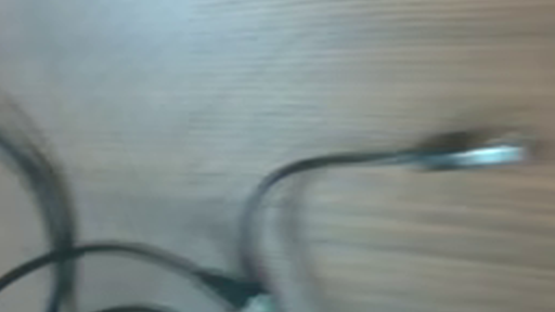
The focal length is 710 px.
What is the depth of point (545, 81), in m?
0.201
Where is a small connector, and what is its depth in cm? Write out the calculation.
Location: (454, 150)
Opposite edges: (412, 153), (533, 143)
Span in the image = √((533 − 412)² + (153 − 143)²) = 121 px
Actual span ≈ 3.7 cm
Depth = focal length × actual span ÷ span in the image = 710 × 3.7 ÷ 121 = 21.7 cm
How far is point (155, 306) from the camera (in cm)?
28.1
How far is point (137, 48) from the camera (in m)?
0.253
